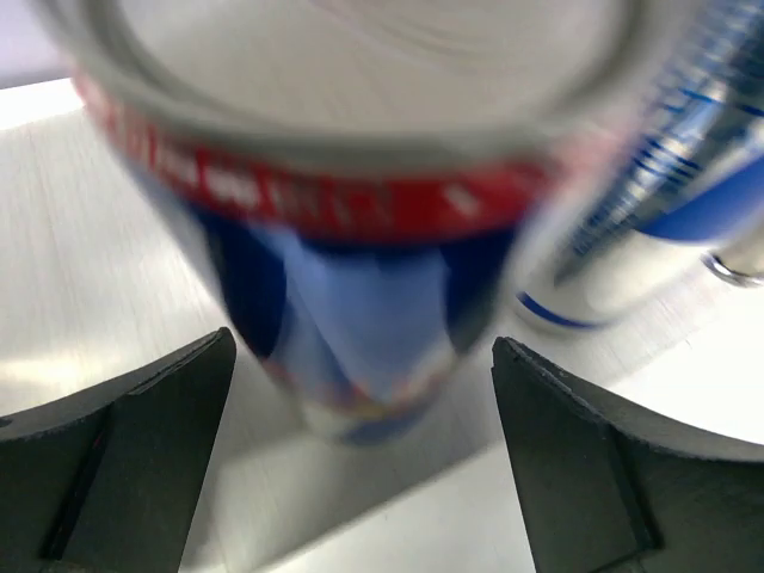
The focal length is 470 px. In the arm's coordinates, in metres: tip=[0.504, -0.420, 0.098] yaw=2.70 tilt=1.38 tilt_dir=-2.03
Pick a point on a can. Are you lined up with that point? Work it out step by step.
Can: pixel (688, 191)
Spot straight below the gripper: (360, 355)
Offset right in the picture: about 0.062 m
Offset up in the picture: about 0.007 m
Picture right, in the arm's axes = (cos(yaw), sin(yaw)) = (cos(2.70), sin(2.70)) = (-0.904, 0.427)
Picture up, in the arm's axes = (-sin(yaw), cos(yaw)) = (-0.427, -0.904)
Move = offset right * picture right + offset up * picture up = 0.062 * (-0.904, 0.427) + 0.007 * (-0.427, -0.904) = (-0.059, 0.020) m
New position = tip + move = (0.504, -0.420) + (-0.059, 0.020) = (0.445, -0.400) m
Distance to move = sqrt((-0.059)^2 + 0.020^2) = 0.062 m
Lined up (within 0.02 m)? 0.062 >= 0.02, so no
